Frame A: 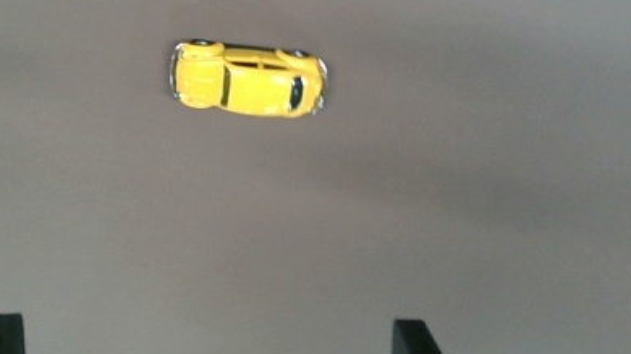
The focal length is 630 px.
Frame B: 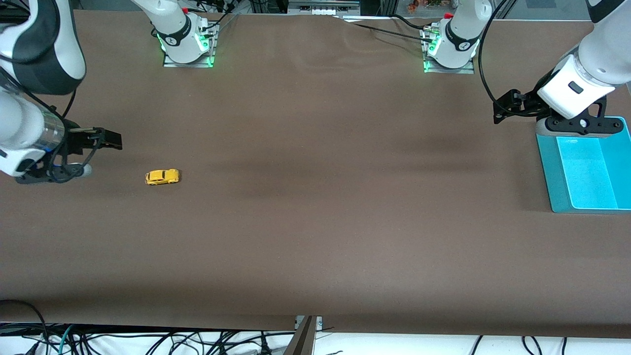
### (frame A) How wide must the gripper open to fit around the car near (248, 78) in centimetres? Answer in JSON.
{"result_cm": 5}

